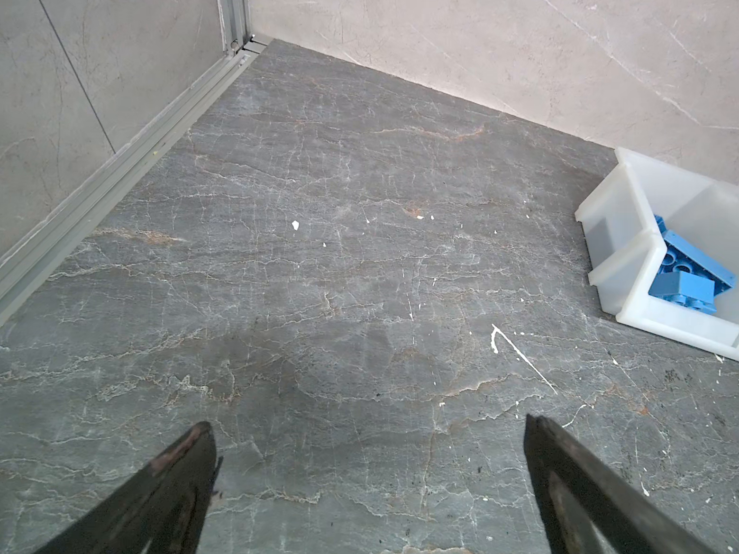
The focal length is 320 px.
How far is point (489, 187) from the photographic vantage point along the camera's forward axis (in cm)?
38.5

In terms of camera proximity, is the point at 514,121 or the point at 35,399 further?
the point at 514,121

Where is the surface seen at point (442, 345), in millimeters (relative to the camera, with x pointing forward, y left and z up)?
(265, -60, -53)

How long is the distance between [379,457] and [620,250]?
0.921ft

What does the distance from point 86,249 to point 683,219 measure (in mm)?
596

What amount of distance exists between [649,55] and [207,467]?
0.66 metres

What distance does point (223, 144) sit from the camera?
34.1cm

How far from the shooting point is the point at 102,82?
32.6 cm

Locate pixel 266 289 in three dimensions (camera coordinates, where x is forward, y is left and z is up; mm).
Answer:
(263, 84, -9)

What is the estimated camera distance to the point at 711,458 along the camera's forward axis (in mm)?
258

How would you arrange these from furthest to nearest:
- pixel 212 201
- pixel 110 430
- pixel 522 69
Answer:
pixel 522 69 → pixel 212 201 → pixel 110 430

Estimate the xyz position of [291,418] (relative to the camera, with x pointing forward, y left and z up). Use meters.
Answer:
(0.218, 0.052, -0.088)

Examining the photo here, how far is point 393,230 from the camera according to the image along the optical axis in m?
0.32

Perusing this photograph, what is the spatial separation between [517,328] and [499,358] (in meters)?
0.04

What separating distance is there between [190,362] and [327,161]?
234 millimetres

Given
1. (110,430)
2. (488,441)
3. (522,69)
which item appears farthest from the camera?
(522,69)

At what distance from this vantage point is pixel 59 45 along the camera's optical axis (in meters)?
0.28

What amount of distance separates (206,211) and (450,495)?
11.34 inches

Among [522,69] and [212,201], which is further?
[522,69]

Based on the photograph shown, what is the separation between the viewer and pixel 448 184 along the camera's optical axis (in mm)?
375

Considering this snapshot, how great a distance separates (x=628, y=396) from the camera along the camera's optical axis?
272 millimetres

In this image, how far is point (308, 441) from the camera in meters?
0.21
